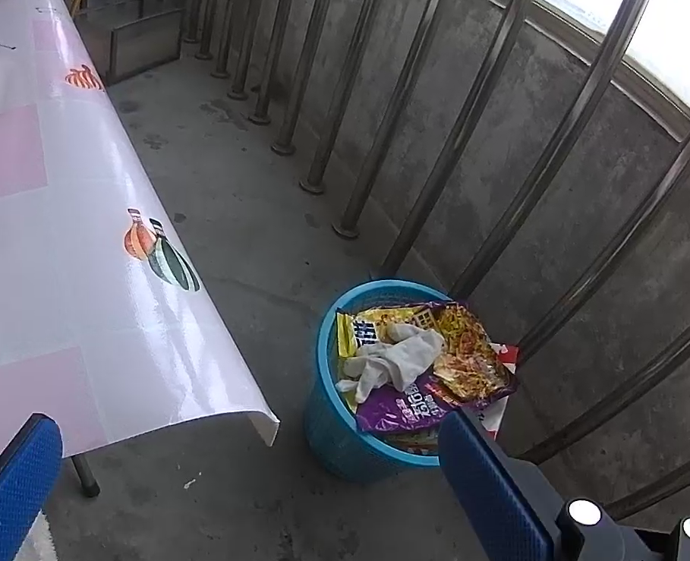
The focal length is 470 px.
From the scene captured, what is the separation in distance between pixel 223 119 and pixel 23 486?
4.012 ft

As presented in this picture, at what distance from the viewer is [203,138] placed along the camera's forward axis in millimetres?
1085

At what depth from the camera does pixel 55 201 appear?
0.659 ft

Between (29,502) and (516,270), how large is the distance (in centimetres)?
83.4

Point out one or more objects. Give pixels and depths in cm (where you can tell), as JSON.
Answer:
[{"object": "crumpled white cloth", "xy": [392, 358], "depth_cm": 53.7}, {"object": "metal railing", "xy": [505, 36], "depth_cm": 57.4}, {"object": "blue mesh bin", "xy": [345, 442]}]

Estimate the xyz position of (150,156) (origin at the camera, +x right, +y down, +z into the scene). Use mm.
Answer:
(-439, -292, 983)

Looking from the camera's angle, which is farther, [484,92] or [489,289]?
[489,289]

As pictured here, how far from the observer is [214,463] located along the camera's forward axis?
1.969 feet

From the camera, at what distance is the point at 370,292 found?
60.2cm

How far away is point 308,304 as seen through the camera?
84.6 centimetres

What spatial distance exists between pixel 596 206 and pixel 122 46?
4.077ft

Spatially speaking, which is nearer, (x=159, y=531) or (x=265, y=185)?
(x=159, y=531)

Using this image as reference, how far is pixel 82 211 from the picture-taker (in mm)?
203

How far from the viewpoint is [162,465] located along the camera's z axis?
1.873ft

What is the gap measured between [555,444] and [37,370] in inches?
27.59

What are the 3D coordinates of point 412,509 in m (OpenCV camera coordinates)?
(0.117, 0.346, 0.652)

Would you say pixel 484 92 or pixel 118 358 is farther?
pixel 484 92

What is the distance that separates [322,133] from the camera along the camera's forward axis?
0.975m
